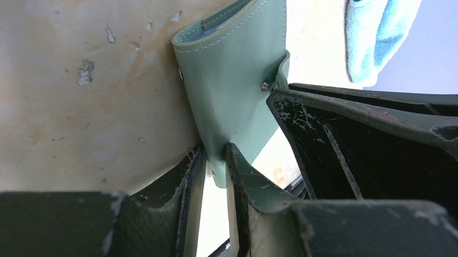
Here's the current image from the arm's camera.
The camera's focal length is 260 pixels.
the light blue towel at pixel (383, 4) offset left or right of the jaws = Right 0.205 meters
tool tip to the light blue towel along axis = 0.213 meters
